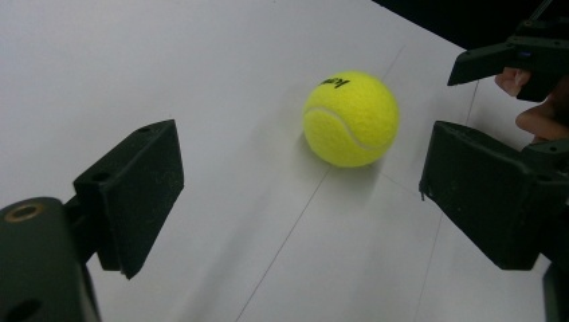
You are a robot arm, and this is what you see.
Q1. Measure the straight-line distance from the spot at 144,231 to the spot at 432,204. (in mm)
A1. 216 mm

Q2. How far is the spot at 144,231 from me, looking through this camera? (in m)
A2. 0.078 m

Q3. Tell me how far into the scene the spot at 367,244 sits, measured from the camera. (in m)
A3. 0.198 m

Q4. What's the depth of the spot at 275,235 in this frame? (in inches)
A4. 7.3 in

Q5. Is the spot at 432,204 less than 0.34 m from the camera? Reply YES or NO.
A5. YES

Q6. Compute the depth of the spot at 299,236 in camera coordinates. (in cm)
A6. 19.0 cm

